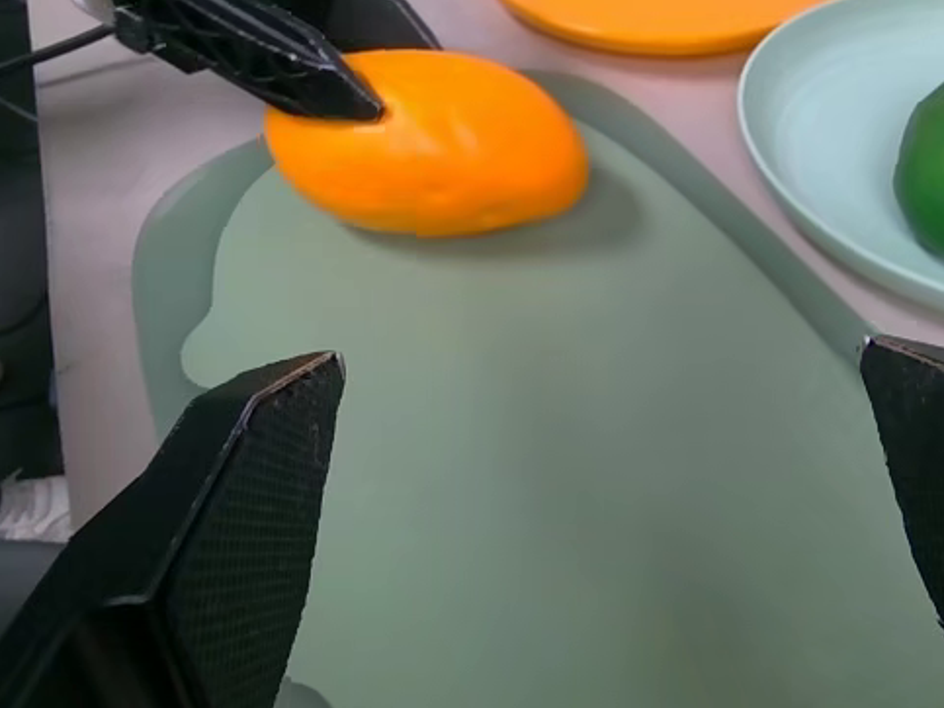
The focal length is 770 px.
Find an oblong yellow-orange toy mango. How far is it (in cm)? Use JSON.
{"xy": [473, 153], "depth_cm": 24.8}
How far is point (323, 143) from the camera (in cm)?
24.9
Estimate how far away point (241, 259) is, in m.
0.28
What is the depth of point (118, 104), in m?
0.34
